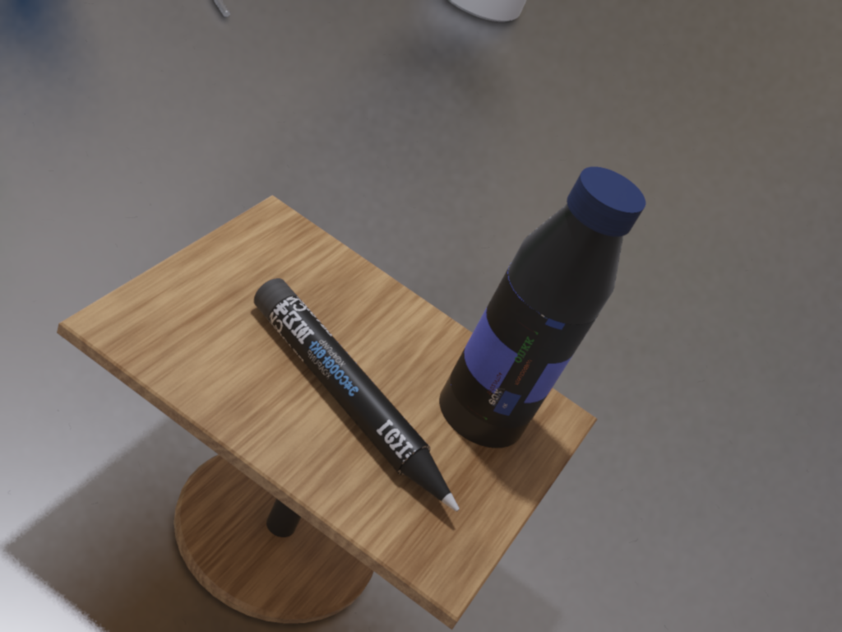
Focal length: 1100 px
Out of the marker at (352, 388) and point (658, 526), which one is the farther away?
point (658, 526)

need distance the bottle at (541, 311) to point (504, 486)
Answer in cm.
9.1

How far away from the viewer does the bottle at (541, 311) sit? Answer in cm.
47.2

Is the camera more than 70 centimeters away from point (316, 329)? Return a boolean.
False

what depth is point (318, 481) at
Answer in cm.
47.2

